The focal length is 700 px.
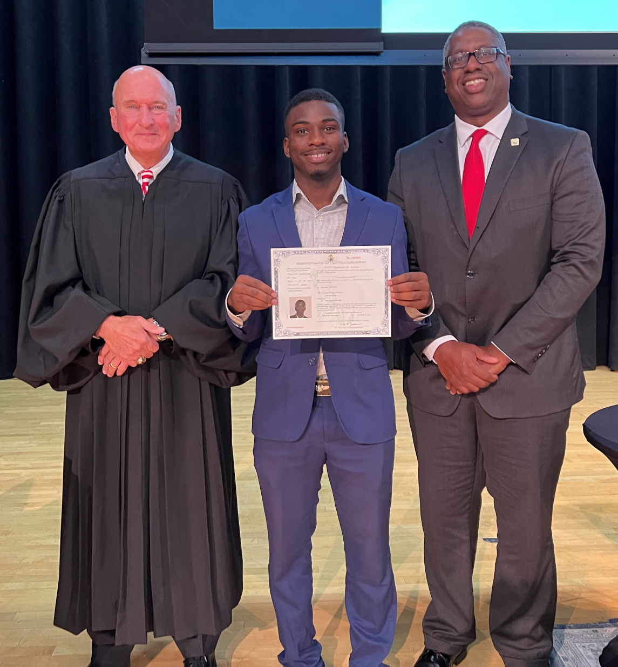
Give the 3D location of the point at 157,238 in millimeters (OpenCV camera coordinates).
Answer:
(-427, -269, 1989)

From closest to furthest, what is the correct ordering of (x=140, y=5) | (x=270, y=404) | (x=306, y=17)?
(x=270, y=404), (x=306, y=17), (x=140, y=5)

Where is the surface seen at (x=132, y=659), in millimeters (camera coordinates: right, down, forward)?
(-555, 1024, 2211)

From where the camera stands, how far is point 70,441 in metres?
2.06

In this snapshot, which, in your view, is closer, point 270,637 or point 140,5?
point 270,637

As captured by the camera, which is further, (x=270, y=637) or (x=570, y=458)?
(x=570, y=458)

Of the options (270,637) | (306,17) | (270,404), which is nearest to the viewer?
(270,404)

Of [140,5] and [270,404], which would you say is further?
[140,5]

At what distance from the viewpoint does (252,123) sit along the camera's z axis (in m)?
6.25

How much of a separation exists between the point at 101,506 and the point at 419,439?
0.95 metres

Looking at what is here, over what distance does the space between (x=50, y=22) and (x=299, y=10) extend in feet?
11.6

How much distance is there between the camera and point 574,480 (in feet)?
12.1

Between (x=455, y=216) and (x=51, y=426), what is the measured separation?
368 cm

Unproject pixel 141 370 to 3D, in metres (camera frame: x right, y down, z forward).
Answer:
(-0.47, 0.10, 2.00)

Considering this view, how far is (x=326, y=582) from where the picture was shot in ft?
8.79

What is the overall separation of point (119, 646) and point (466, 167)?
172 cm

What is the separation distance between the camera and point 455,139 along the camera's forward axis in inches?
81.2

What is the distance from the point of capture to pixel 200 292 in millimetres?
1932

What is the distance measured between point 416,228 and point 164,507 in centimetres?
108

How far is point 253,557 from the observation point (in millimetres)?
2893

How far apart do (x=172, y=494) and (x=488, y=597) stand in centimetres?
126

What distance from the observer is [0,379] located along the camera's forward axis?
245 inches

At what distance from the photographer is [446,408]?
79.2 inches
